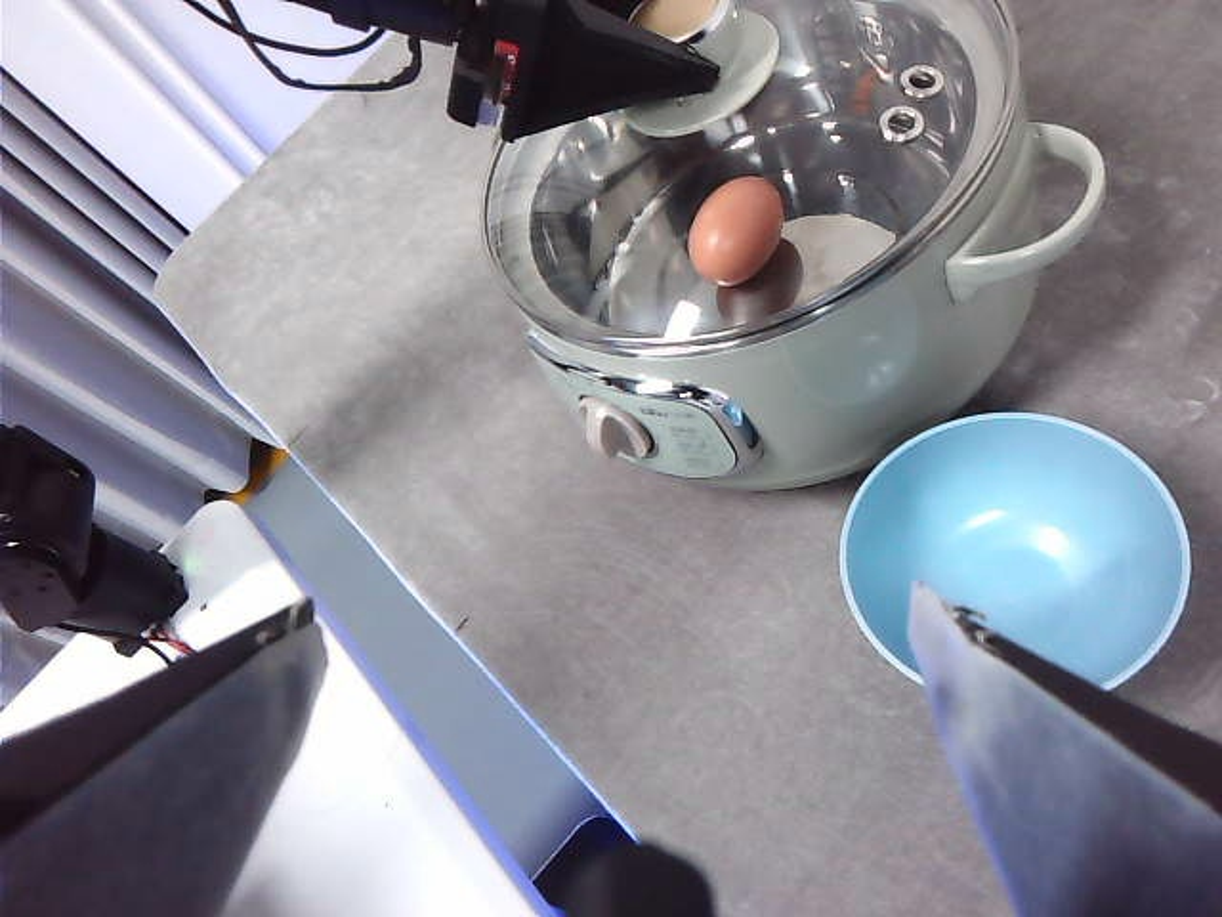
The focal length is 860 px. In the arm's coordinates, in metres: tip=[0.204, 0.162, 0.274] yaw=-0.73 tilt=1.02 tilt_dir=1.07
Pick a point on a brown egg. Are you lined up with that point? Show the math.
Brown egg: at (736, 232)
Going straight down, the gripper lands at: (854, 886)
Offset right in the picture ≈ -0.005 m
Offset up in the picture ≈ 0.274 m
Picture right, in the arm's axes = (cos(yaw), sin(yaw)) = (cos(-0.73), sin(-0.73)) = (0.745, -0.667)
Picture up, in the arm's axes = (-sin(yaw), cos(yaw)) = (0.667, 0.745)
Move = offset right · picture right + offset up · picture up = -0.005 · (0.745, -0.667) + 0.274 · (0.667, 0.745) = (0.179, 0.207) m
Goal = tip + move = (0.204, 0.162) + (0.179, 0.207) = (0.383, 0.369) m
Distance to move = √(0.179² + 0.207²) = 0.274 m
Lined up (within 0.02 m)? 0.274 ≥ 0.02, so no
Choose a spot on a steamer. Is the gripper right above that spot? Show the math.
Steamer: at (800, 375)
Going straight down, the gripper lands at: (854, 886)
Offset right in the picture ≈ 0.019 m (as if seen from straight overhead; perspective puts the point's pixel left of the landing spot)
Offset up in the picture ≈ 0.162 m
Picture right, in the arm's axes = (cos(yaw), sin(yaw)) = (cos(-0.73), sin(-0.73)) = (0.745, -0.667)
Picture up, in the arm's axes = (-sin(yaw), cos(yaw)) = (0.667, 0.745)
Move = offset right · picture right + offset up · picture up = 0.019 · (0.745, -0.667) + 0.162 · (0.667, 0.745) = (0.122, 0.108) m
Goal = tip + move = (0.204, 0.162) + (0.122, 0.108) = (0.326, 0.270) m
Distance to move = √(0.122² + 0.108²) = 0.163 m
Lined up (within 0.02 m)? 0.163 ≥ 0.02, so no
